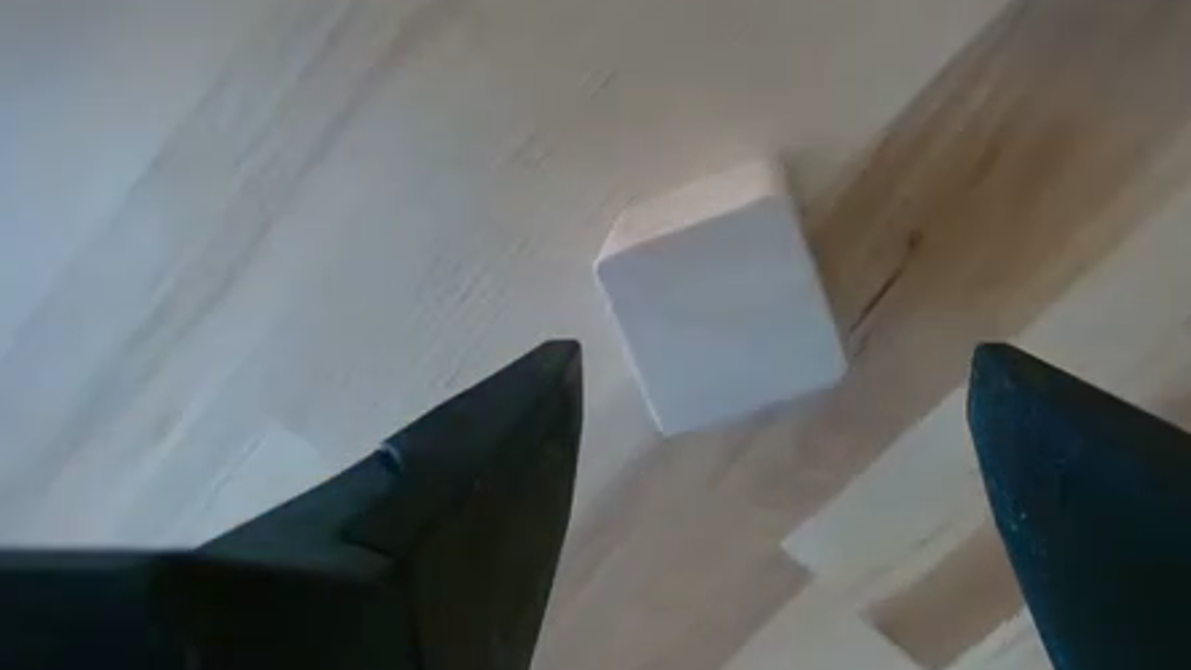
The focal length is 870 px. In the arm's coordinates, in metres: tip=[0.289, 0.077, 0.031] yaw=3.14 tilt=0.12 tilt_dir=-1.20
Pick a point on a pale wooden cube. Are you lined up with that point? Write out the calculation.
Pale wooden cube: at (720, 304)
Going straight down, the gripper lands at: (788, 349)
Gap right in the image ≈ -0.010 m
Gap up in the image ≈ 0.007 m
Image right, in the arm's axes = (cos(yaw), sin(yaw)) = (cos(3.14), sin(3.14)) = (-1.000, 0.002)
Image up, in the arm's axes = (-sin(yaw), cos(yaw)) = (-0.002, -1.000)
Move = gap right × image right + gap up × image up = -0.010 × (-1.000, 0.002) + 0.007 × (-0.002, -1.000) = (0.010, -0.007) m
Goal = tip + move = (0.289, 0.077) + (0.010, -0.007) = (0.299, 0.070) m
Distance to move = √(0.010² + (-0.007)²) = 0.012 m
Lined up (within 0.02 m)? 0.012 < 0.02, so yes
